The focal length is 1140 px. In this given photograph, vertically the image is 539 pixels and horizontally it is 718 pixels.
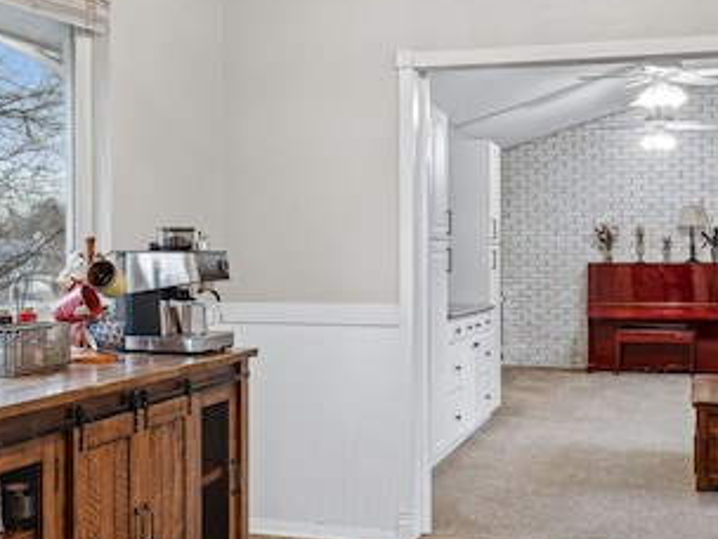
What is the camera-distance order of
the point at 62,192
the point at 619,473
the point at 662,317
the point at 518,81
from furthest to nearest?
the point at 662,317 > the point at 518,81 > the point at 619,473 > the point at 62,192

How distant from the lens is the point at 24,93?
3.69 meters

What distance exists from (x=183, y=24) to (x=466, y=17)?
1.16 metres

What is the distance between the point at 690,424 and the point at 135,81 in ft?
17.3

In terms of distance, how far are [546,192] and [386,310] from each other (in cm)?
782

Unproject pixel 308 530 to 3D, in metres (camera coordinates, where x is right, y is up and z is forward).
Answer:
(-0.22, -1.12, 4.87)

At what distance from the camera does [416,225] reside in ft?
15.9

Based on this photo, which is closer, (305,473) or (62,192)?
(62,192)

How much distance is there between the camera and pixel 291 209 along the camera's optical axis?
4.93 m

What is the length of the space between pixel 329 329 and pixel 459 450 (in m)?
2.34

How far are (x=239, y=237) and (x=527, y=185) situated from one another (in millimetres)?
7761

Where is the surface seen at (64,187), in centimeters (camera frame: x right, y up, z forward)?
(-102, 28, 392)

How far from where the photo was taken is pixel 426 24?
4752 mm

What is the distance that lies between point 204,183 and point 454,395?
8.81ft

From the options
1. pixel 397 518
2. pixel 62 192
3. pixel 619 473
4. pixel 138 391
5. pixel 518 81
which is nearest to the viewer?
pixel 138 391

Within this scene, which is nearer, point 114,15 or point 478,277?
point 114,15

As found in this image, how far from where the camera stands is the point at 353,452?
15.8ft

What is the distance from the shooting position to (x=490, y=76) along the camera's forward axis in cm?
750

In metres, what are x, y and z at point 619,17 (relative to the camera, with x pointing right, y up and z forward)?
(1.03, 0.99, 4.53)

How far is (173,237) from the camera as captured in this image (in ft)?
12.5

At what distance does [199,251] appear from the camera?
3.71 meters

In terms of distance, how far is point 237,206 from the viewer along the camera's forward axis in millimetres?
5004

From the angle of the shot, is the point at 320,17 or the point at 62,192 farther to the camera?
the point at 320,17
